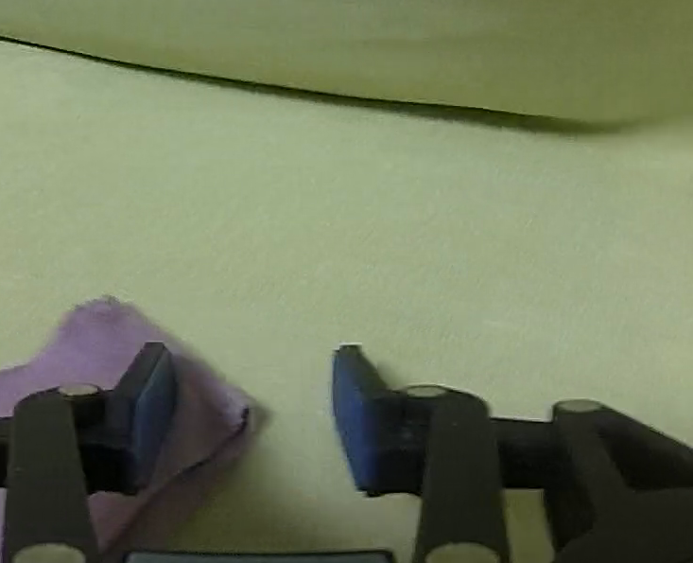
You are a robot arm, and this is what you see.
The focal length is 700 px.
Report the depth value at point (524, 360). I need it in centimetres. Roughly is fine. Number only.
18
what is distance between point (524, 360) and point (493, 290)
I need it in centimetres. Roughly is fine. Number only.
2
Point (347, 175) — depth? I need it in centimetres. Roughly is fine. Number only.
22
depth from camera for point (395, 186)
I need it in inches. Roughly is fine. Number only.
9
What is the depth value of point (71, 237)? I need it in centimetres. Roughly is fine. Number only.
19
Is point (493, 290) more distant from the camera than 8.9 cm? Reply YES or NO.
YES.
